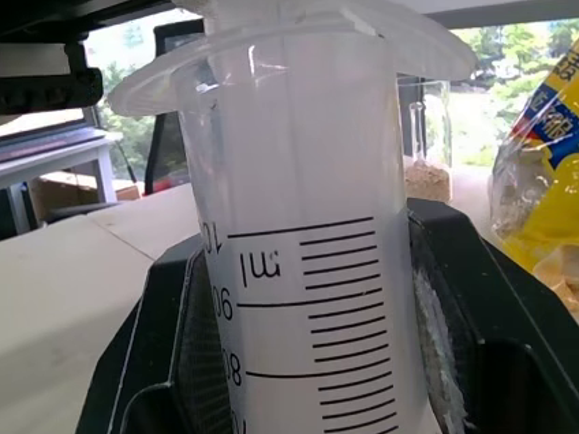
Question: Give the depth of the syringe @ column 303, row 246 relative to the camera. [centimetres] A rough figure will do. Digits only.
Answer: 8

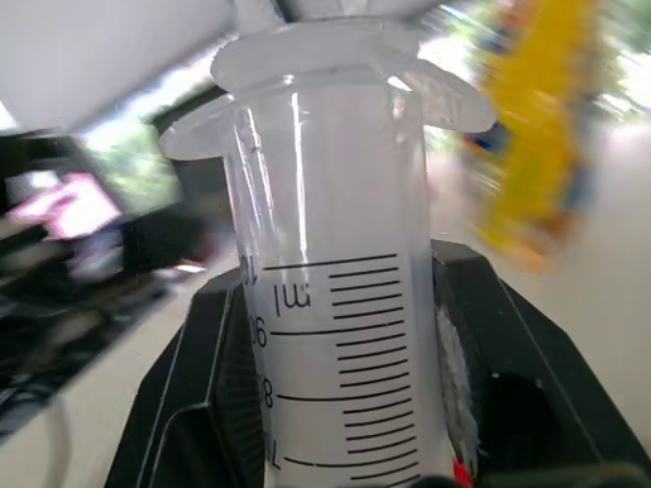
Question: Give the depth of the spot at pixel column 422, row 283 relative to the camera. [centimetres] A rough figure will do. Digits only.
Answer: 8

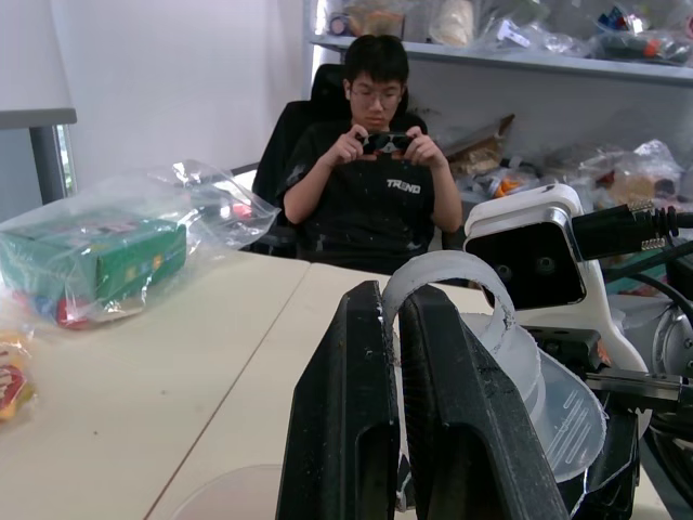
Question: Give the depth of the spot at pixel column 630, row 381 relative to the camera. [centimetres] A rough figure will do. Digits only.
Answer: 15

